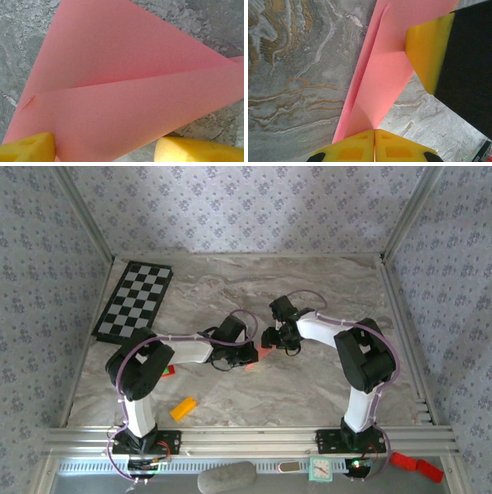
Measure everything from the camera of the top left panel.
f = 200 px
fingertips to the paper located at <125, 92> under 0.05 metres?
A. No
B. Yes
B. Yes
